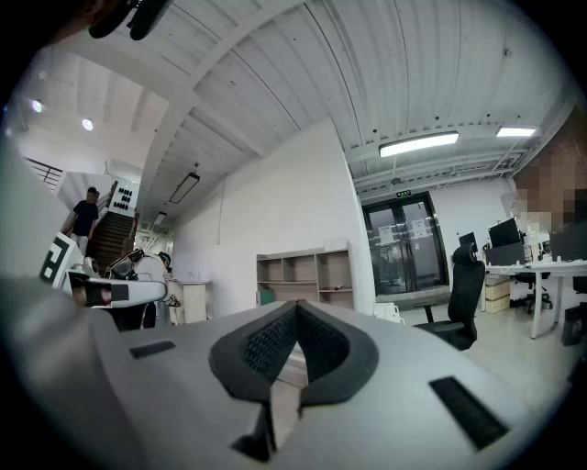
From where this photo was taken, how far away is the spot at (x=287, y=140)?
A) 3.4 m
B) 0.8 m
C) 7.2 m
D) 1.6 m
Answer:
D
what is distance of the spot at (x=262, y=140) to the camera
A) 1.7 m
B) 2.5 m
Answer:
A
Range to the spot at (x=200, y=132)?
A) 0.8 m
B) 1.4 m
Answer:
B
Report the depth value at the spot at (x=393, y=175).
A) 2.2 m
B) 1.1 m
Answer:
A
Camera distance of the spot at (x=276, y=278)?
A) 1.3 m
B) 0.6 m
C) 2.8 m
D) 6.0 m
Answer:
A
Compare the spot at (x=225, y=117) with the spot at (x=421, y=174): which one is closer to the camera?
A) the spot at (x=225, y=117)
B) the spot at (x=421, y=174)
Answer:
A
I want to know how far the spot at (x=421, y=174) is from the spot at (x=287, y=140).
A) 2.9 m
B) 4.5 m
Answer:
A
